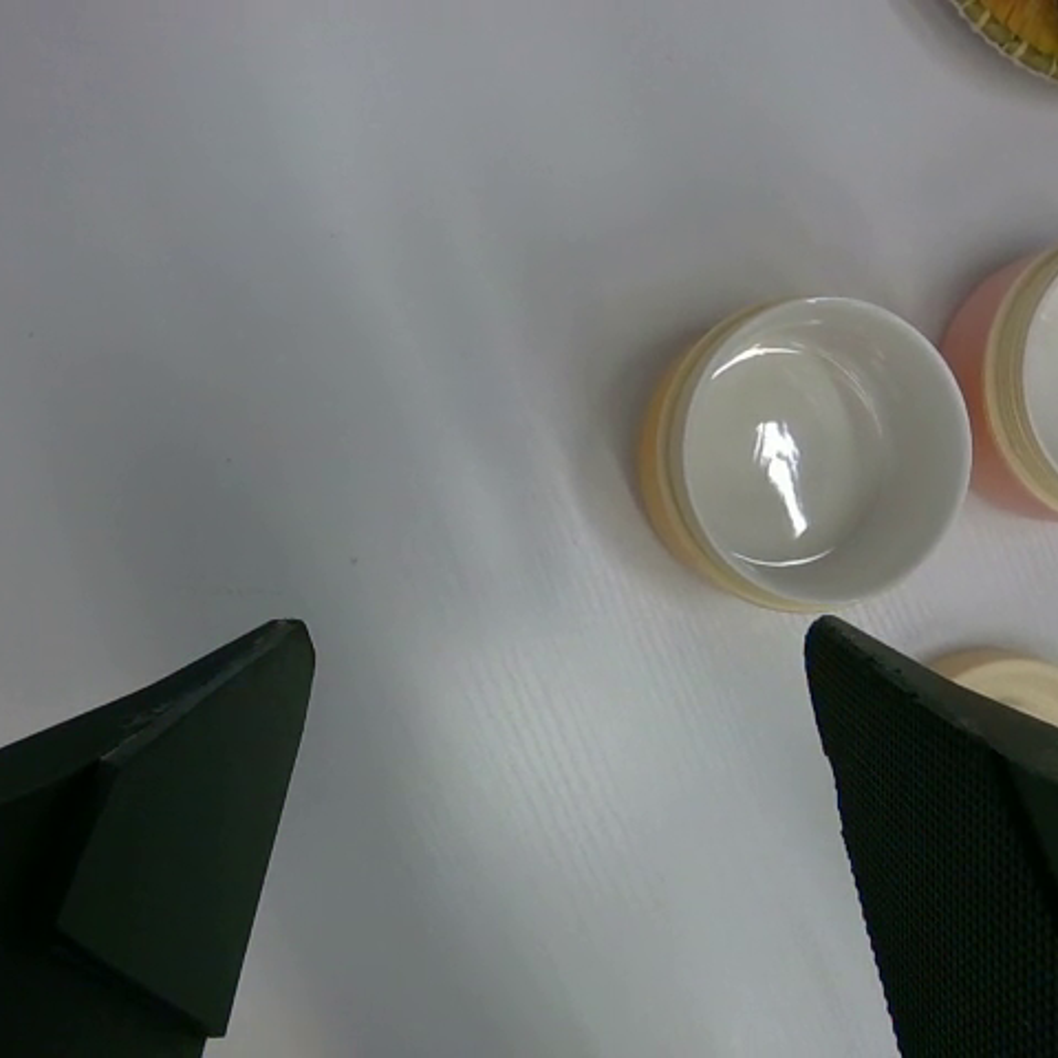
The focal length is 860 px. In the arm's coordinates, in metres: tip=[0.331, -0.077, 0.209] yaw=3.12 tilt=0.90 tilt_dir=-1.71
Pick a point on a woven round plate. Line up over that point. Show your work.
Woven round plate: at (1050, 56)
Going straight down, the gripper lands at: (486, 588)
Error right in the image: about 0.227 m
Error up in the image: about 0.214 m
Image right, in the arm's axes = (cos(yaw), sin(yaw)) = (cos(3.12), sin(3.12)) = (-1.000, 0.022)
Image up, in the arm's axes = (-sin(yaw), cos(yaw)) = (-0.022, -1.000)
Move = error right * image right + error up * image up = 0.227 * (-1.000, 0.022) + 0.214 * (-0.022, -1.000) = (-0.232, -0.209) m
Target = tip + move = (0.331, -0.077) + (-0.232, -0.209) = (0.099, -0.286) m
Length of the move = sqrt((-0.232)^2 + (-0.209)^2) = 0.312 m
Lined up before the move (within 0.02 m)? 0.312 >= 0.02, so no
